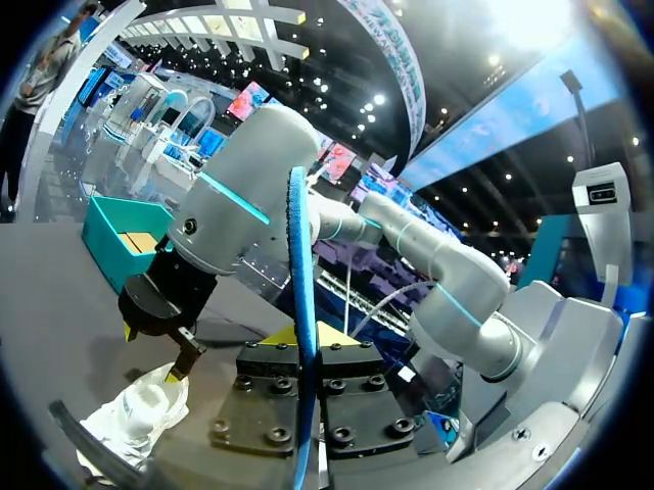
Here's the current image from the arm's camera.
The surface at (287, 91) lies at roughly 5.61 m from the camera.
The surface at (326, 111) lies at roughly 5.89 m from the camera.
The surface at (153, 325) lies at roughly 0.15 m from the camera.
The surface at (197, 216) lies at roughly 0.18 m from the camera.
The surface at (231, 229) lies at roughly 0.19 m from the camera.
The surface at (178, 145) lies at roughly 3.99 m from the camera.
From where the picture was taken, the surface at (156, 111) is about 3.60 m away.
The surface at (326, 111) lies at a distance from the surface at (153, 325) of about 7.14 m.
